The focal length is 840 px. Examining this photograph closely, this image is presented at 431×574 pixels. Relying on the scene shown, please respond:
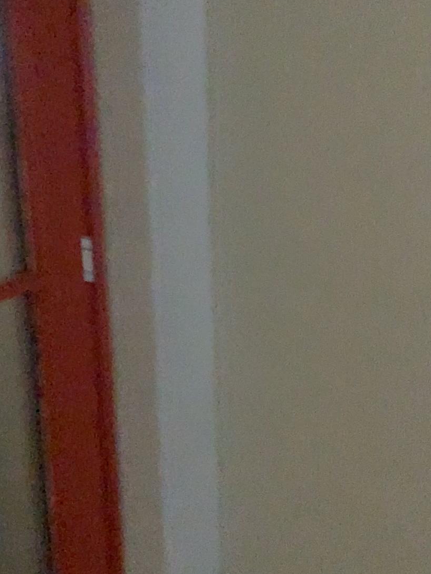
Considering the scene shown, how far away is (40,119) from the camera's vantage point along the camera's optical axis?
1437mm

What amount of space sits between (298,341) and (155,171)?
50 cm

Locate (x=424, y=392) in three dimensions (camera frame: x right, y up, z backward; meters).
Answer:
(0.42, -0.21, -1.74)

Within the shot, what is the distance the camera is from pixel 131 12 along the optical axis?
1512mm

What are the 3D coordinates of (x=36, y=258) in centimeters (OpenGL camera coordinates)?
(-32, 5, -150)

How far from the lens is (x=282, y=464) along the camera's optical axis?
197 centimetres

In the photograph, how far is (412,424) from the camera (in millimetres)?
1767

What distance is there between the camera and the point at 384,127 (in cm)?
164

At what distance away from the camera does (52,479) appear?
1.60 m

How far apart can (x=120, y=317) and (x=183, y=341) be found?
0.72ft

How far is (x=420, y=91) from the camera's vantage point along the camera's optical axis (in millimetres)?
1584

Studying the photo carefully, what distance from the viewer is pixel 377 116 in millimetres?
1639

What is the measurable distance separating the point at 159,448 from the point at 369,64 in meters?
0.90

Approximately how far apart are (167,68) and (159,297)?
475 millimetres

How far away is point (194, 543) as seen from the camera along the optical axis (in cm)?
199

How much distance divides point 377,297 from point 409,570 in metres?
0.61

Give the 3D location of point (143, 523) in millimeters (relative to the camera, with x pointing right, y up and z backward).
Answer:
(-157, -513, -1832)
